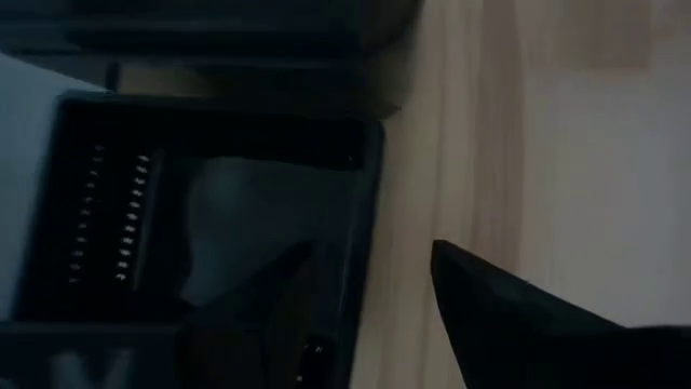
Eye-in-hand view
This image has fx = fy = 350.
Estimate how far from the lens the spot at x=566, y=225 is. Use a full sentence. From the viewpoint of this photo, the spot at x=566, y=225 is 192 mm away.
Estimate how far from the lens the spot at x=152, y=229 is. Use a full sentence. From the viewpoint of this photo, the spot at x=152, y=229 is 247 mm away.
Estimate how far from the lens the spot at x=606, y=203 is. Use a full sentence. From the viewpoint of this photo, the spot at x=606, y=203 is 189 mm away.
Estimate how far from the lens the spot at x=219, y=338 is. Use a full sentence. From the viewpoint of this photo, the spot at x=219, y=338 is 43 mm away.
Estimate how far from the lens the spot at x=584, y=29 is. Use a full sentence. From the viewpoint of this photo, the spot at x=584, y=29 is 200 mm away.
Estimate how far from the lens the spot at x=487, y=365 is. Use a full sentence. From the viewpoint of this photo, the spot at x=487, y=365 is 76 mm away.
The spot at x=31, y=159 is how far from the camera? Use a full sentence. The camera is separated from the spot at x=31, y=159 by 295 mm.
